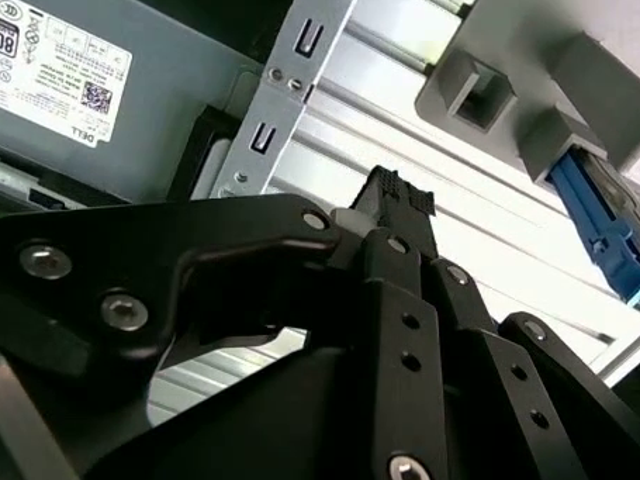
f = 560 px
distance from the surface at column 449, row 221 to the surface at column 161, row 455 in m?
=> 0.356 m
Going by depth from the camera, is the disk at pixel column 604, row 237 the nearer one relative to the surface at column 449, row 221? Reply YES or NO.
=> YES
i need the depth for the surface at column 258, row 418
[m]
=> 0.072 m
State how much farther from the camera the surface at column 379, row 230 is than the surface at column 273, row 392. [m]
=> 0.043 m
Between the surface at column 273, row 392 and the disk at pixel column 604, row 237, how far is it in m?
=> 0.223 m
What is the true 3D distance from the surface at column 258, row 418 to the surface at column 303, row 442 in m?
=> 0.007 m
